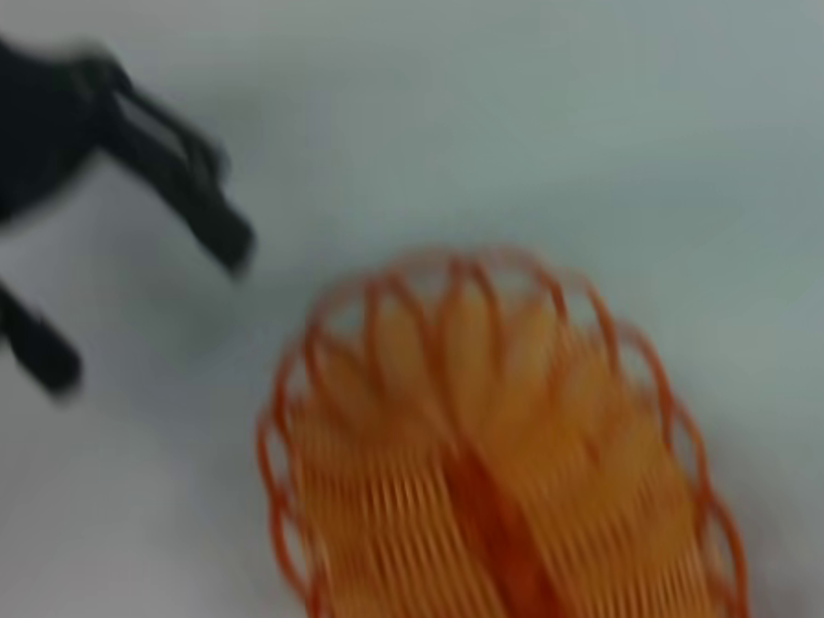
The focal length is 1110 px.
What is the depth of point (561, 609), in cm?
32.4
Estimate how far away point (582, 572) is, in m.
0.328
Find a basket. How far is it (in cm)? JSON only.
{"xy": [506, 554], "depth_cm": 33.4}
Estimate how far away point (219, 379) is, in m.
0.406
